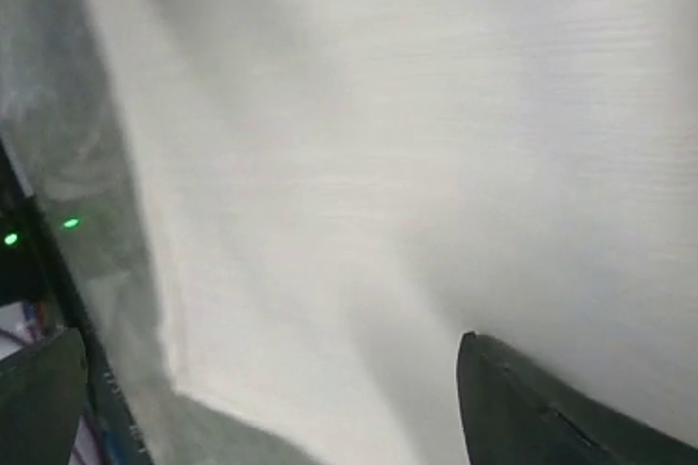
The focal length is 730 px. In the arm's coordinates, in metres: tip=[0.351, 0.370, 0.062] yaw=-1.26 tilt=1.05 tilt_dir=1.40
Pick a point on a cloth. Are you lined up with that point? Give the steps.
Cloth: at (516, 79)
Spot straight below the gripper: (421, 296)
Gap right in the picture ≈ 0.019 m
Gap up in the picture ≈ 0.054 m
Picture right, in the arm's axes = (cos(yaw), sin(yaw)) = (cos(-1.26), sin(-1.26)) = (0.306, -0.952)
Picture up, in the arm's axes = (-sin(yaw), cos(yaw)) = (0.952, 0.306)
Move = gap right × picture right + gap up × picture up = 0.019 × (0.306, -0.952) + 0.054 × (0.952, 0.306) = (0.057, -0.002) m
Goal = tip + move = (0.351, 0.370) + (0.057, -0.002) = (0.408, 0.368) m
Length of the move = √(0.057² + (-0.002)²) = 0.057 m
Lined up (within 0.02 m)? 0.057 ≥ 0.02, so no
